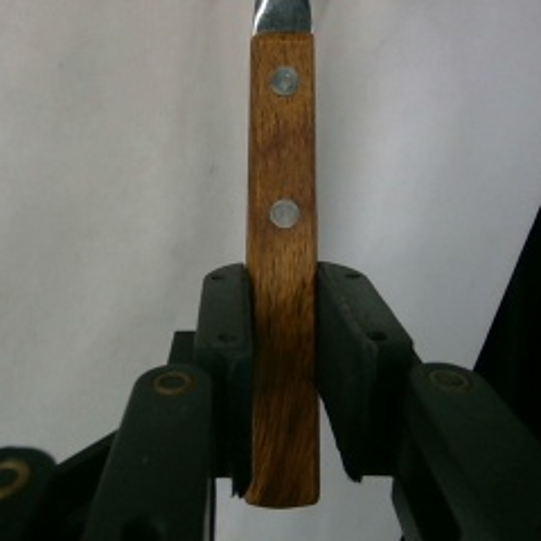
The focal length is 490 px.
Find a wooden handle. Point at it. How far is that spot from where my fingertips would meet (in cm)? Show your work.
Where the fingertips would meet: at (282, 303), depth ≈ 11.4 cm
Wooden handle: at (282, 249), depth ≈ 8.6 cm
Forward = object depth - fingertip depth = 8.6 - 11.4 = -2.8 cm
Right of the fingertips ≈ -0.2 cm
Down from the fingertips ≈ -1.1 cm
Straight-line distance = sqrt(forward^2 + right^2 + down^2) = sqrt((-2.8)^2 + (-0.2)^2 + (-1.1)^2) = 3.0 cm
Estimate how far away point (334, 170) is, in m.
0.14
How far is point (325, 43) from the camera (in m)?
0.14
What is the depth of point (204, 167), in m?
0.14
